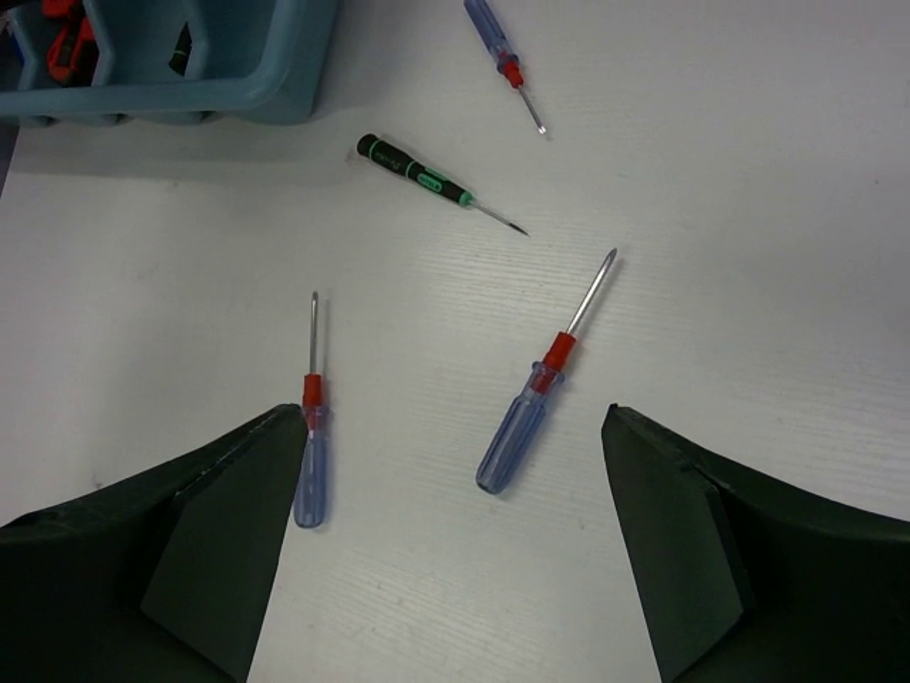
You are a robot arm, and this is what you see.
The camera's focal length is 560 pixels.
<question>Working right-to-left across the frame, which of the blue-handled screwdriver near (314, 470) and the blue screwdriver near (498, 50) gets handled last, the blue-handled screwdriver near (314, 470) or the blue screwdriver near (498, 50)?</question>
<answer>The blue-handled screwdriver.</answer>
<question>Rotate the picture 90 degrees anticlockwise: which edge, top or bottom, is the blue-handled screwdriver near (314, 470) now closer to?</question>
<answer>Bottom.</answer>
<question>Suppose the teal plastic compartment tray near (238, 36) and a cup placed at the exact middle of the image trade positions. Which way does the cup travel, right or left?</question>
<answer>Left.</answer>
